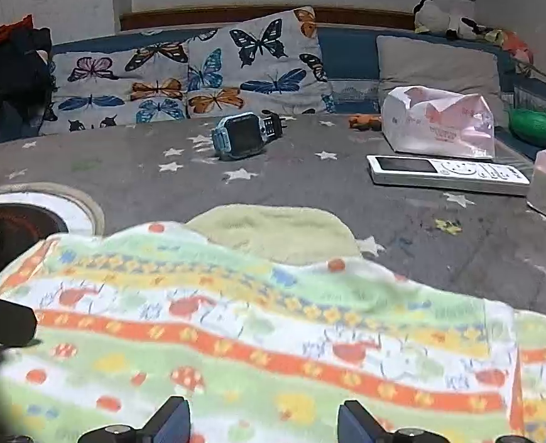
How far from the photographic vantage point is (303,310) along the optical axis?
0.210m

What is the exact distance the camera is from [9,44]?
62.25 inches

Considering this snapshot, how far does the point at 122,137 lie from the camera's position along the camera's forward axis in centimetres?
52.9

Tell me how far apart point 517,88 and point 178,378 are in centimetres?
220.6

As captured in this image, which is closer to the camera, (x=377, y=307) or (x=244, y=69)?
(x=377, y=307)

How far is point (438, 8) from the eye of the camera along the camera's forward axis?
1960 mm

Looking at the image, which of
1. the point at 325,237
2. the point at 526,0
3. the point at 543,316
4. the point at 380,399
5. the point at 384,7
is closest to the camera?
the point at 380,399

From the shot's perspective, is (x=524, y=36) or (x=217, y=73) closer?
(x=217, y=73)

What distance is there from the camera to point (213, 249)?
0.814 feet

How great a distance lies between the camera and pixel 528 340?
0.632 ft

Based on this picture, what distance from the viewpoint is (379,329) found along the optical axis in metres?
0.197

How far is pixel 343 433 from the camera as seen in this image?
0.378ft

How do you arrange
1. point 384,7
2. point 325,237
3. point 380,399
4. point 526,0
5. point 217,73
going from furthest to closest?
1. point 384,7
2. point 526,0
3. point 217,73
4. point 325,237
5. point 380,399

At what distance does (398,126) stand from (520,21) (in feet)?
7.290

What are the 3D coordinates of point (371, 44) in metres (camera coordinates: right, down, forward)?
(0.419, -0.780, 1.895)

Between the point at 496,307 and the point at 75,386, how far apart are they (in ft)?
0.639

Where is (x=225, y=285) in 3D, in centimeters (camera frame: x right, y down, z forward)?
(-2.2, 3.0, 21.4)

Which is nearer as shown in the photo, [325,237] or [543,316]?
[543,316]

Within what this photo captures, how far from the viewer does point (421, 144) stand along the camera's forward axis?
1.522ft

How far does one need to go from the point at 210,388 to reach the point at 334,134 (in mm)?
407

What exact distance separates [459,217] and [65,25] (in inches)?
80.01

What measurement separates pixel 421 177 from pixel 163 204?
21.6 centimetres

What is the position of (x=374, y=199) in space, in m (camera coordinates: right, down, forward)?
(0.080, -0.019, 0.367)
